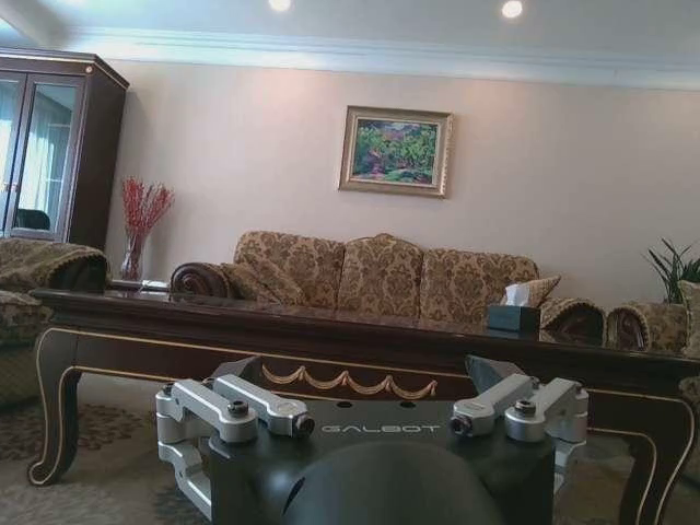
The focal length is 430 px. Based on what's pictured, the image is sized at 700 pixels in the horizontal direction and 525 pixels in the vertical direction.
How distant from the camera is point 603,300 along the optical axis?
296.2 centimetres

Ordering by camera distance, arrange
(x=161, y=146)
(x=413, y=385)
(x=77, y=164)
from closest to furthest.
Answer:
(x=413, y=385), (x=77, y=164), (x=161, y=146)

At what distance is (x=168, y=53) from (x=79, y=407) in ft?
9.380

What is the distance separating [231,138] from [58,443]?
2.648 meters

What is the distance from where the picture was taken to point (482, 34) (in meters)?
3.041

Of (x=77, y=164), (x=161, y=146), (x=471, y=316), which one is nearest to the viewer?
(x=471, y=316)

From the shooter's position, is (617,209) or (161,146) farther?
(161,146)

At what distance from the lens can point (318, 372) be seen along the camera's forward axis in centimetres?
107.4

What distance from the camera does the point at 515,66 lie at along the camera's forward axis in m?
3.192

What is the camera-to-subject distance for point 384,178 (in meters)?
3.206

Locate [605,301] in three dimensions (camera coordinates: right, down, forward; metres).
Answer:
(1.813, 0.249, 2.957)

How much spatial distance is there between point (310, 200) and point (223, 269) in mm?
1072

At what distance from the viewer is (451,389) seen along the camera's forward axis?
1.045m

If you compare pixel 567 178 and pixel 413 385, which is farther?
pixel 567 178

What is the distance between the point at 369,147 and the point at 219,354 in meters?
2.465

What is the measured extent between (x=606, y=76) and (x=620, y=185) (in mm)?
830

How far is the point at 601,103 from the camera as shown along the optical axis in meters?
3.127

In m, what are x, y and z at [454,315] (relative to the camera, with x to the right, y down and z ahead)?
(0.673, 0.308, 2.633)

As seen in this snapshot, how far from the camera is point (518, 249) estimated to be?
3.073 metres

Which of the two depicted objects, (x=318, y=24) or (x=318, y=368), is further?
(x=318, y=24)

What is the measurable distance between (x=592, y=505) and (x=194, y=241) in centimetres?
290.2

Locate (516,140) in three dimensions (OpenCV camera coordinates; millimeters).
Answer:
(1271, -926, 3151)

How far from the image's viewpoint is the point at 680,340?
173.7 cm
